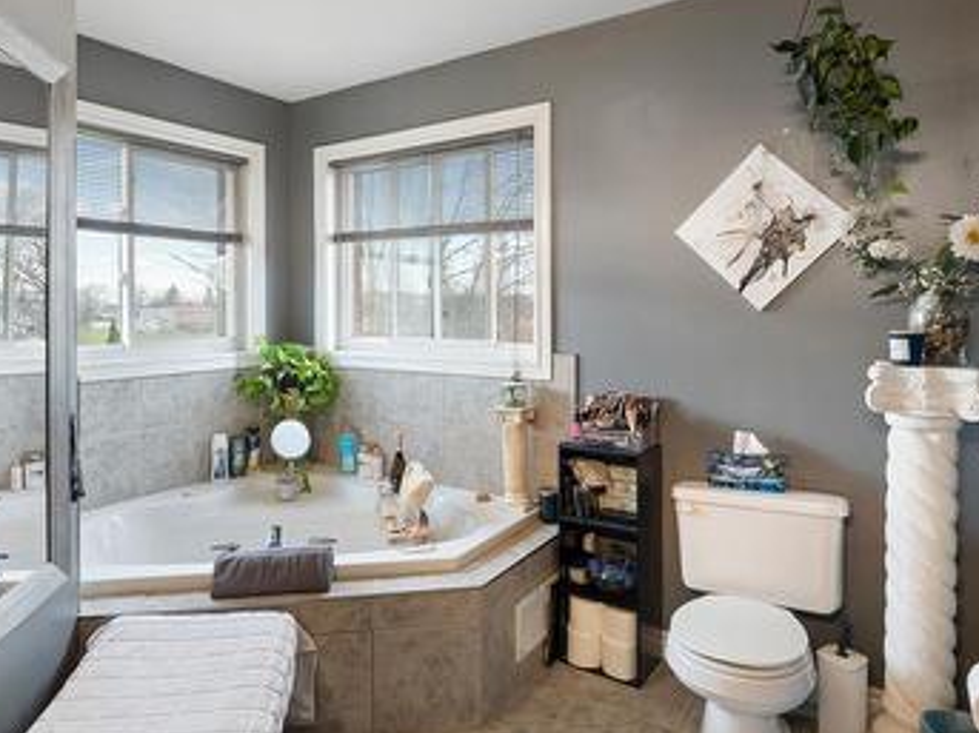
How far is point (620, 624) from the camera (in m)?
2.62
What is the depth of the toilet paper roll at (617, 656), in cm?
260.5
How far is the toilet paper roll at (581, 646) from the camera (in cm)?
269.3
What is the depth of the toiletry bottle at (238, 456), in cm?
355.6
